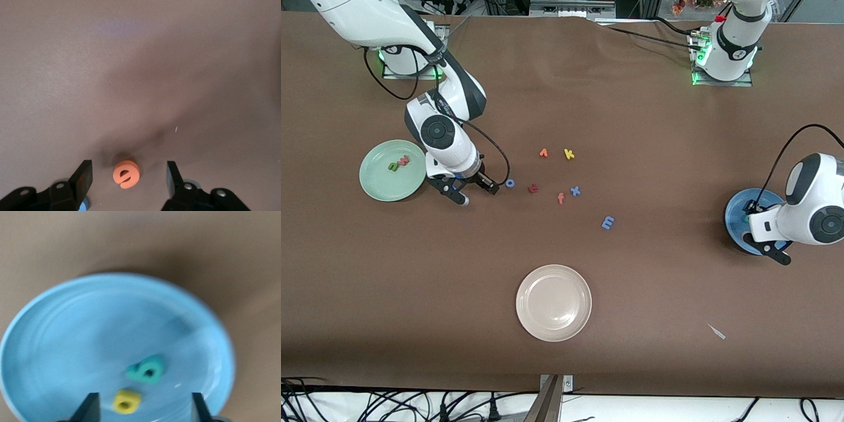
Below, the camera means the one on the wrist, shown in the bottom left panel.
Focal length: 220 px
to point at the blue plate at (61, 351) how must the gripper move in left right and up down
7.4 centimeters left / 3.2 centimeters up
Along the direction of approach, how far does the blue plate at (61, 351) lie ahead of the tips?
2.7 centimeters
